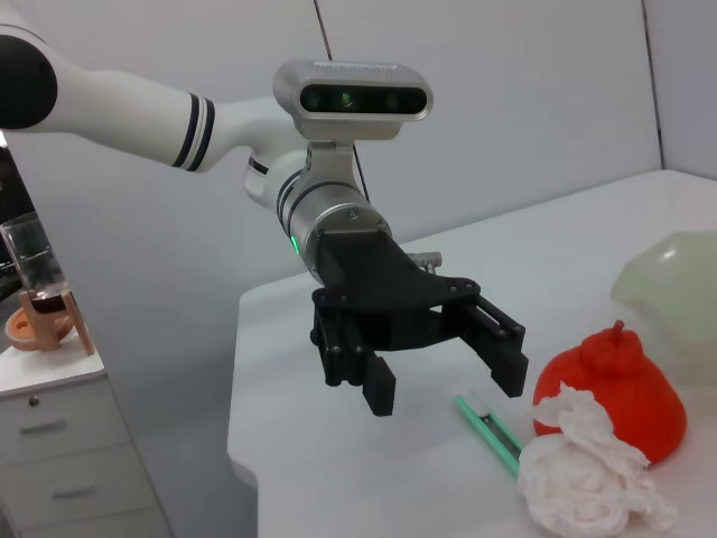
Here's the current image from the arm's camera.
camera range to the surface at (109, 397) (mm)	1384
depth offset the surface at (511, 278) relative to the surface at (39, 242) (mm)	-746
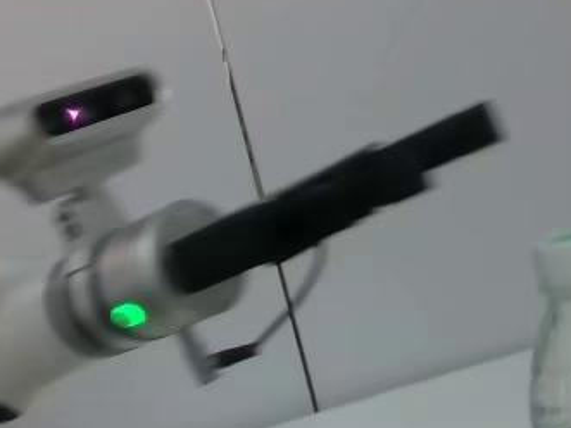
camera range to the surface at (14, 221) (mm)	833
